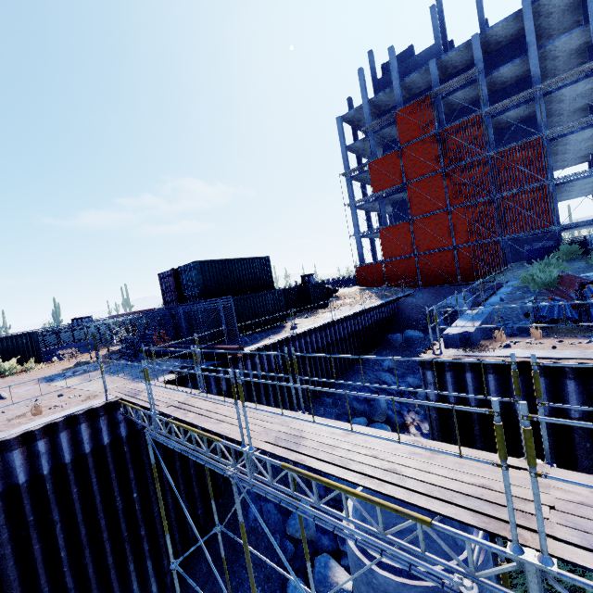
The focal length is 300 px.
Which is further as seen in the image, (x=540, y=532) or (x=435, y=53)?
(x=435, y=53)

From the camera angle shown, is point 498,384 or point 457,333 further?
point 457,333

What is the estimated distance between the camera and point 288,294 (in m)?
24.8

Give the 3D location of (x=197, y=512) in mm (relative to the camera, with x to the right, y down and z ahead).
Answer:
(-3791, 8312, 11391)

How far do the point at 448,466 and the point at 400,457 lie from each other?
2.04ft

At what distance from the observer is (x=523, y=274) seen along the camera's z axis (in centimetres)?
2077

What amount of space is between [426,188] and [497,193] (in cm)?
655

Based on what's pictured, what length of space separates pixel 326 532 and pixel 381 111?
45.1 m

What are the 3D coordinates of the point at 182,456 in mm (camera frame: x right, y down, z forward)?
(-4322, 6086, 11289)

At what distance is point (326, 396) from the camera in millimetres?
17594

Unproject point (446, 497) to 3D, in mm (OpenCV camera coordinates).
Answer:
(1713, 2297, 3395)

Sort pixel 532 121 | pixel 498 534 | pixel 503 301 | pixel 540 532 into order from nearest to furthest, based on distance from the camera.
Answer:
pixel 540 532 → pixel 498 534 → pixel 503 301 → pixel 532 121

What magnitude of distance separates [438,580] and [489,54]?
44.7 metres

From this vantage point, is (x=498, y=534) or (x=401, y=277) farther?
(x=401, y=277)

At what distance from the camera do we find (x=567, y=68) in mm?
29734

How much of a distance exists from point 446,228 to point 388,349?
16399 mm

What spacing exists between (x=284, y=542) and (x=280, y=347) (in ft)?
26.0

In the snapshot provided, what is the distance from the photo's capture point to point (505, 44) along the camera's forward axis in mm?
30578

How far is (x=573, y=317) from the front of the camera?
30.3 ft

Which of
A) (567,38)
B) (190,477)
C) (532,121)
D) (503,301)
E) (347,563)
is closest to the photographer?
(347,563)

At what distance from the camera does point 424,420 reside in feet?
52.6

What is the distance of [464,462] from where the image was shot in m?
3.96

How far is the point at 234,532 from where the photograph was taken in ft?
37.8
